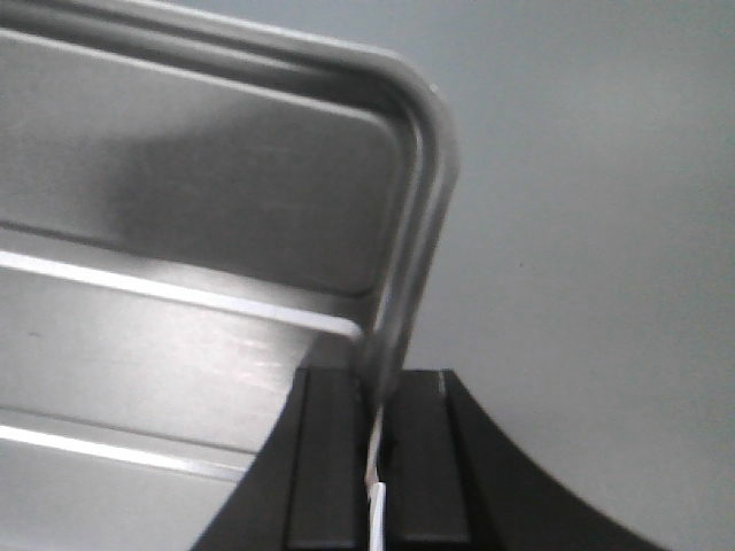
The depth of the tray at (208, 207) is 12.2cm.
From where the picture was taken, the point at (203, 222) is about 12.3cm away.
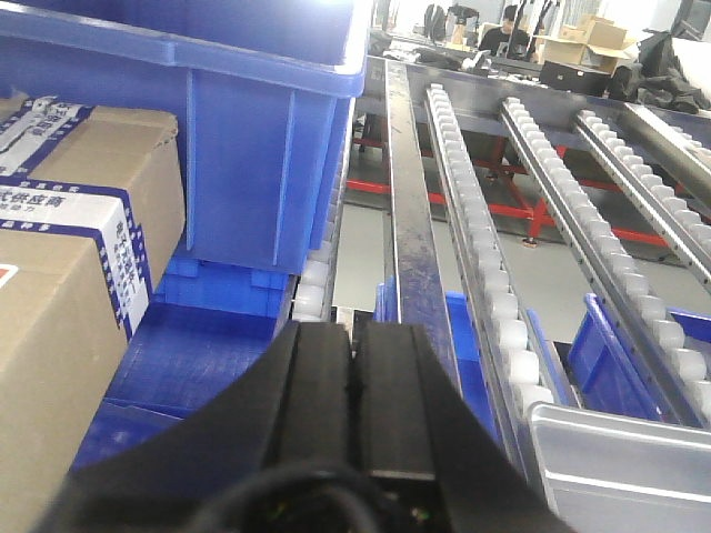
The depth of the box at (56, 312) is 23.8cm.
From where the picture was taken, the point at (21, 328) is about 21.9cm away.
